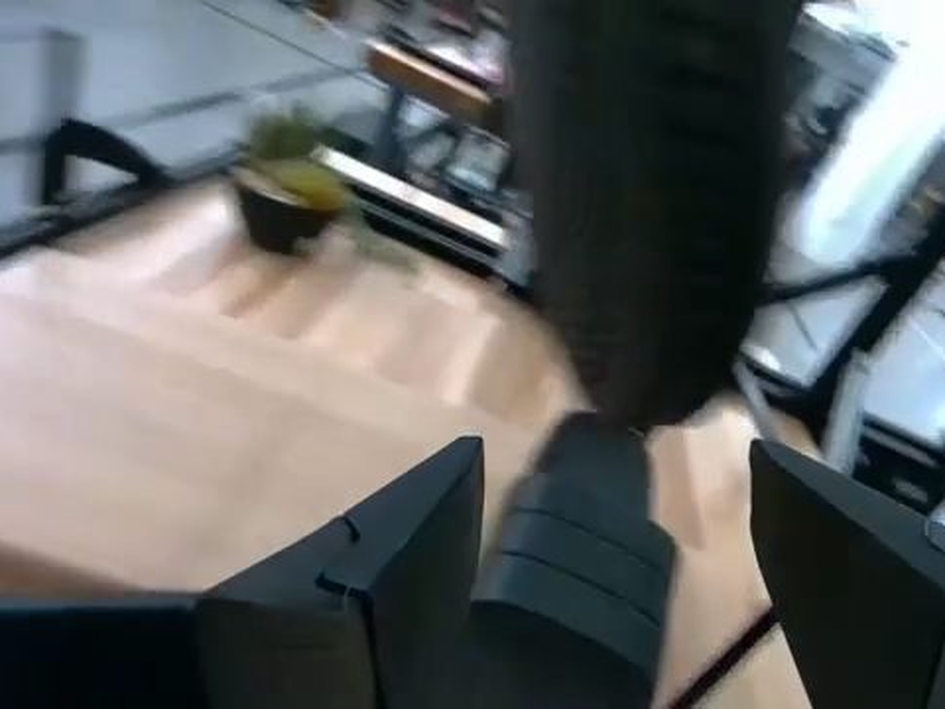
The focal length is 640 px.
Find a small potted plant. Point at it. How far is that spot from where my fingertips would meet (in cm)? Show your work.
Where the fingertips would meet: pixel (628, 471), depth ≈ 11.0 cm
Small potted plant: pixel (292, 193), depth ≈ 56.9 cm
Forward = object depth − fingertip depth = 56.9 − 11.0 = 45.9 cm
Right of the fingertips ≈ -25.8 cm
Down from the fingertips ≈ -16.8 cm
Total distance = √(forward² + right² + down²) = √(45.9² + (-25.8)² + (-16.8)²) = 55.3 cm
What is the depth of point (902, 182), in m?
4.038
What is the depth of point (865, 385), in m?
0.750
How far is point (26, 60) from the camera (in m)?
2.773
